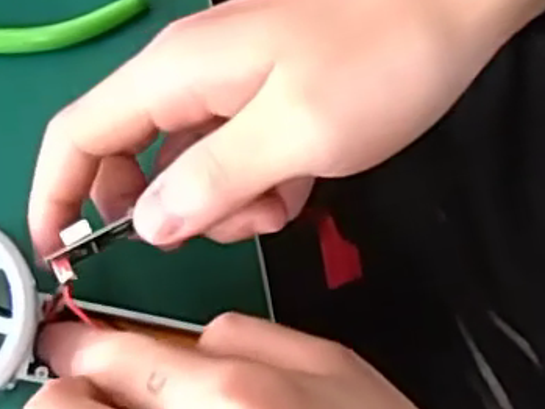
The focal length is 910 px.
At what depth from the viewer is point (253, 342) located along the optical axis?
256mm

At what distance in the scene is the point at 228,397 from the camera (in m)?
0.220

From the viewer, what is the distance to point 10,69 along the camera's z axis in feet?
1.051

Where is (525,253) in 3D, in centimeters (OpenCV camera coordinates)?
(9.6, 1.8, 35.5)

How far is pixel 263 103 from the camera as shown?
23.4 centimetres

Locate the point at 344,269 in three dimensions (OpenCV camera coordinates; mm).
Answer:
(28, 26, 367)

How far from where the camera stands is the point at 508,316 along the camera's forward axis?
1.181 ft

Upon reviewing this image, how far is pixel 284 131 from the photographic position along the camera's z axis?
23.2 cm

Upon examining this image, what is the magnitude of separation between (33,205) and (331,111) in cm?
8.9

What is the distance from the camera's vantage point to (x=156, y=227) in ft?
0.813

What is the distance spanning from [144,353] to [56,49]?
132mm

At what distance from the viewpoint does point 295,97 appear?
0.758 feet

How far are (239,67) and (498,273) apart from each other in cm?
16.8

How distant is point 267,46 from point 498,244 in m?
0.161

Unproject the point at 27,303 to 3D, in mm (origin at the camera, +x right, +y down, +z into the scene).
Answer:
(-70, 28, 256)

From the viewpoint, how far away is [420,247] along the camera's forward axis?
36.3 cm
